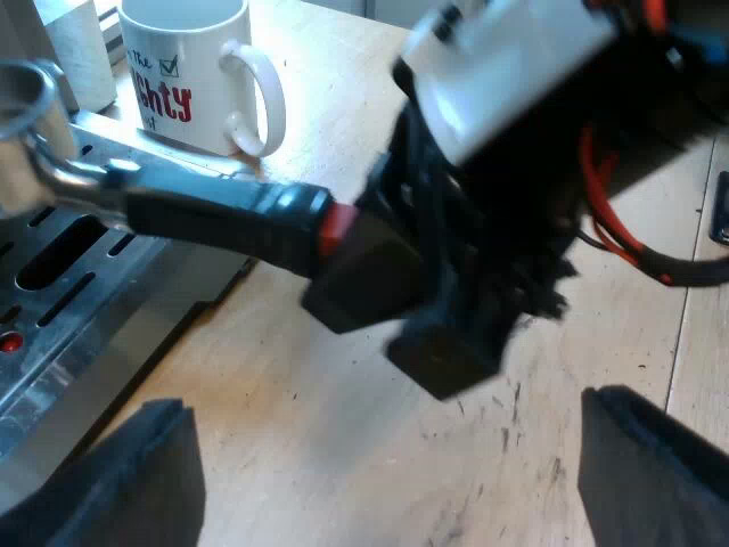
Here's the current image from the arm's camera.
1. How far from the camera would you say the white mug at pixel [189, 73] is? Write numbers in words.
forty-three centimetres
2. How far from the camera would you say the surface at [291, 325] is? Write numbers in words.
thirty-nine centimetres
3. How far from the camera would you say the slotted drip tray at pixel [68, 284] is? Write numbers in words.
thirty-two centimetres
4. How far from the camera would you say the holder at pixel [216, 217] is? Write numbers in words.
twenty-four centimetres
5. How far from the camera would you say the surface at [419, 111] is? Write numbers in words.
eighteen centimetres
